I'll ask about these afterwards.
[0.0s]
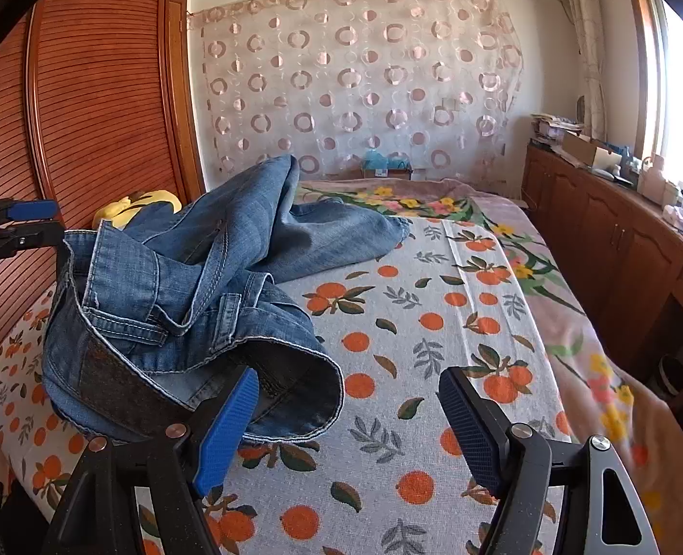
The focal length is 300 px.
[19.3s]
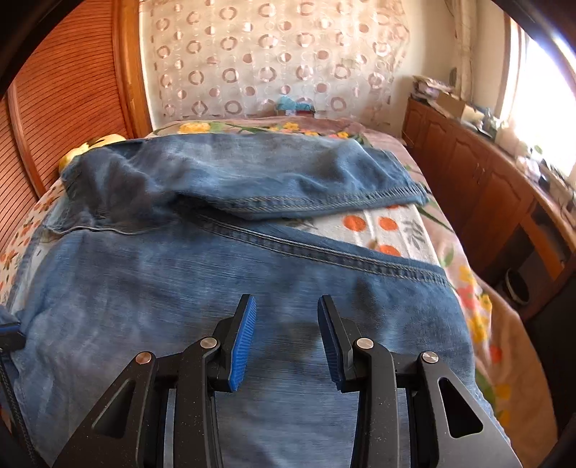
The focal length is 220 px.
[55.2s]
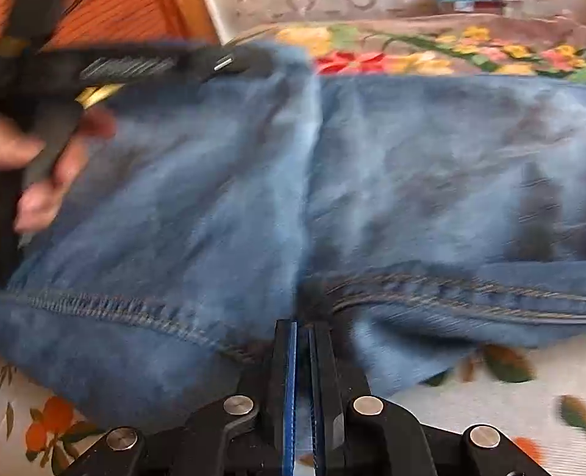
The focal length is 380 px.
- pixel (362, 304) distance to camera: 0.1 m
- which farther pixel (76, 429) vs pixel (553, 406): pixel (76, 429)
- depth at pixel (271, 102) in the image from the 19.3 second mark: 1.6 m
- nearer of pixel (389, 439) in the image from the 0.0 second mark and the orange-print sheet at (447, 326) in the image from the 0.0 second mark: pixel (389, 439) in the image from the 0.0 second mark
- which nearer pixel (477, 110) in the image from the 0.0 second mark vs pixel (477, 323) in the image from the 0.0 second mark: pixel (477, 323) in the image from the 0.0 second mark
